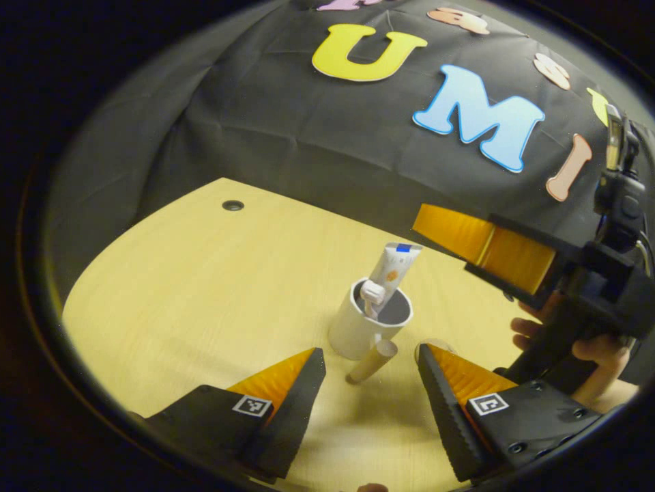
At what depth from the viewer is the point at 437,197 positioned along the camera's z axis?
1.918 ft

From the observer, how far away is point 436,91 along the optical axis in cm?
41.0

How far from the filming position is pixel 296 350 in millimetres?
269

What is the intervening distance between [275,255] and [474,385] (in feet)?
1.31

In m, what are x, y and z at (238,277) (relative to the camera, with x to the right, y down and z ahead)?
(-0.154, 0.058, 0.348)

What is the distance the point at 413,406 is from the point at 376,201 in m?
0.59

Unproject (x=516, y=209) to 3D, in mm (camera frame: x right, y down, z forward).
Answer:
(635, -151, 531)

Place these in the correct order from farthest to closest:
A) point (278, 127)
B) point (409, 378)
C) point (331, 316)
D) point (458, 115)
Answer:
point (278, 127), point (458, 115), point (331, 316), point (409, 378)

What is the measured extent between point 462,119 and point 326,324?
2.215ft

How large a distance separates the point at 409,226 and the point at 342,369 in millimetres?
536

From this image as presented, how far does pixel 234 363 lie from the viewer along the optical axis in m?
0.22

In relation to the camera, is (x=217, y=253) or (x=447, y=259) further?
(x=447, y=259)

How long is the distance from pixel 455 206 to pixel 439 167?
0.15 meters

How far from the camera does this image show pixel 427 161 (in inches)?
21.08

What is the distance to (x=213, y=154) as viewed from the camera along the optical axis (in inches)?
25.54

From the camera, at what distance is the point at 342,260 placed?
0.48 m

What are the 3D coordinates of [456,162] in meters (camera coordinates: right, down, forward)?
(0.365, -0.285, 0.513)

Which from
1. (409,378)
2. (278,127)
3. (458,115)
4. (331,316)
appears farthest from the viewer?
(278,127)

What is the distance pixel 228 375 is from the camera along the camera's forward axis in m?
0.20

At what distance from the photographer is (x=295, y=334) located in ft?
0.96

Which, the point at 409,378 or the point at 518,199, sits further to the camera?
the point at 518,199

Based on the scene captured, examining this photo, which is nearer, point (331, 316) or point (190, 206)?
point (331, 316)

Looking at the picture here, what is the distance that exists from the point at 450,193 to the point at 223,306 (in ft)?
2.17
